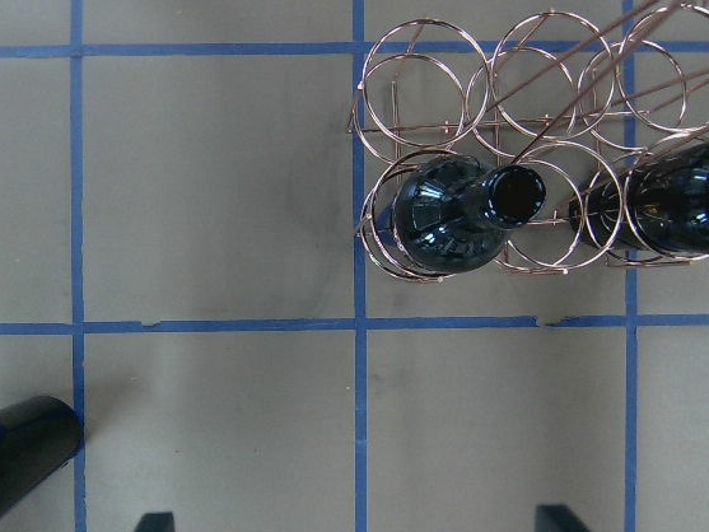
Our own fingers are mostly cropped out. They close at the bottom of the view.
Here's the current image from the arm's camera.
Q1. How would you describe where the bottle at (458, 209) is, relative to the fingers, on all three gripper axes? No need to be exact.
A1. Shift 3 inches right, 4 inches up and 7 inches forward.

